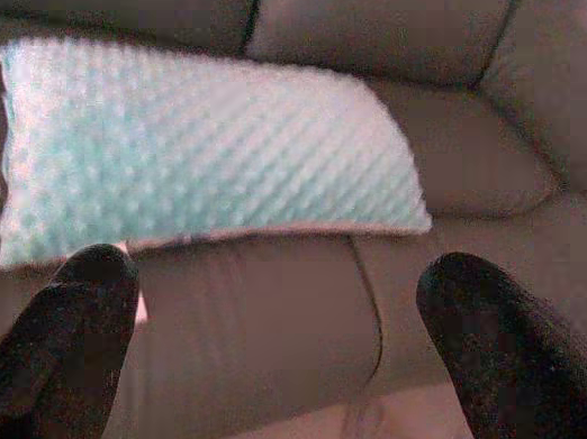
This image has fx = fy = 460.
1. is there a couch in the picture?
yes, there's a brownish-grey couch.
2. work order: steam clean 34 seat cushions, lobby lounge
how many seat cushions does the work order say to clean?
34 seat cushions
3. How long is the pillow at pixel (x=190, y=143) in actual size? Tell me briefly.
I make the pillow at pixel (x=190, y=143) about 40.1 cm.
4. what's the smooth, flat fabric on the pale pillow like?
it's actually bumpy, not smooth
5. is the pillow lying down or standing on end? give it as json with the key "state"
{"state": "lying down"}
